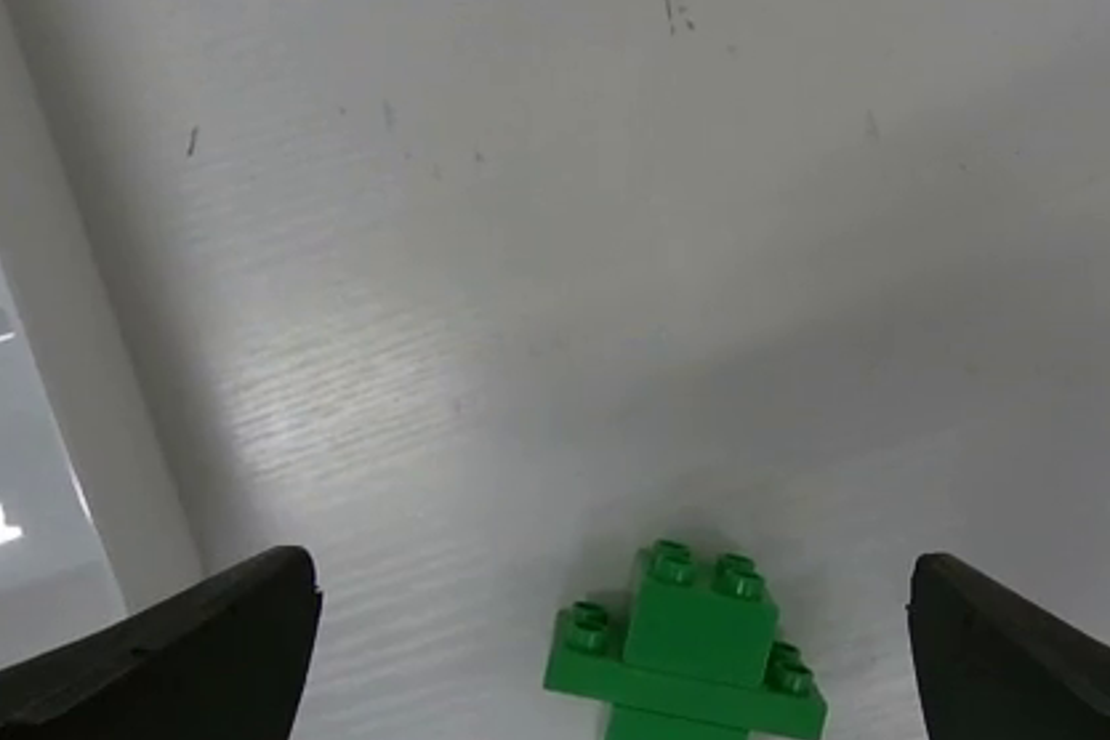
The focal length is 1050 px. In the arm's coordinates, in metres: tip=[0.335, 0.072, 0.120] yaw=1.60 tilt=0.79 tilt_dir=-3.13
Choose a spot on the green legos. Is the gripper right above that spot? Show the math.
Green legos: pixel (688, 677)
Going straight down, the gripper lands at: (624, 483)
Offset right in the image ≈ 0.014 m
Offset up in the image ≈ -0.038 m
Image right, in the arm's axes = (cos(yaw), sin(yaw)) = (cos(1.60), sin(1.60)) = (-0.029, 1.000)
Image up, in the arm's axes = (-sin(yaw), cos(yaw)) = (-1.000, -0.029)
Move = offset right × image right + offset up × image up = 0.014 × (-0.029, 1.000) + (-0.038) × (-1.000, -0.029) = (0.038, 0.015) m
Target = tip + move = (0.335, 0.072) + (0.038, 0.015) = (0.373, 0.087) m
Length of the move = √(0.038² + 0.015²) = 0.041 m
Lined up (within 0.02 m)? 0.041 ≥ 0.02, so no
